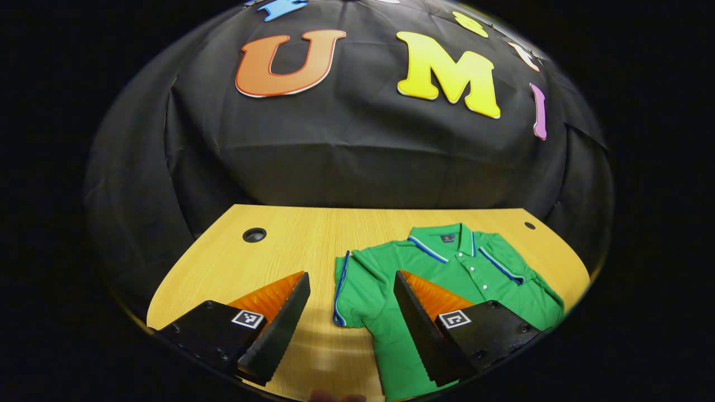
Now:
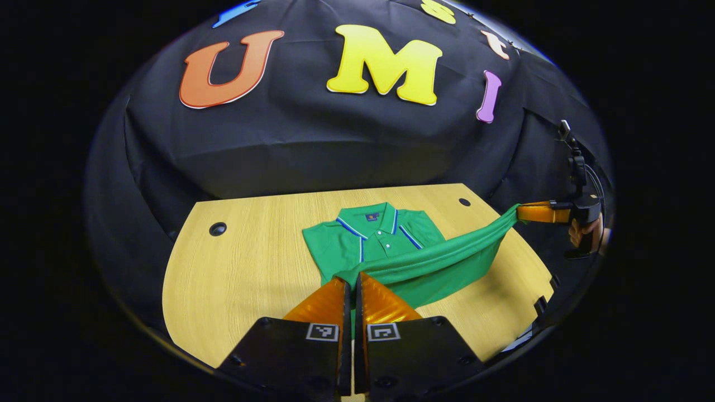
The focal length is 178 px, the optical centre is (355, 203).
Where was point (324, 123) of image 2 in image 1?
[396, 127]
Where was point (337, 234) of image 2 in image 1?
[410, 256]
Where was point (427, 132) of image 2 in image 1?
[495, 147]
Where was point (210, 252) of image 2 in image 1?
[238, 260]
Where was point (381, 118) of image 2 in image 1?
[453, 128]
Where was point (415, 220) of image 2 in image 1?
[493, 242]
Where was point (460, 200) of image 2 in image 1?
[526, 223]
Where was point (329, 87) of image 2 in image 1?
[401, 89]
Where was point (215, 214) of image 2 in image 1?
[254, 218]
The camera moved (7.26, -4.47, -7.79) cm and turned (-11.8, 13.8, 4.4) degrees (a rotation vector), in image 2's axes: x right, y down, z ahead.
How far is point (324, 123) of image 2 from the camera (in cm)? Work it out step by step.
In image 1: (396, 127)
Lens distortion: too large to triangulate
Depth: about 42.3 cm
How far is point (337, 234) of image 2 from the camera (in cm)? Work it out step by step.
In image 1: (410, 256)
Lens distortion: too large to triangulate
Depth: about 41.0 cm
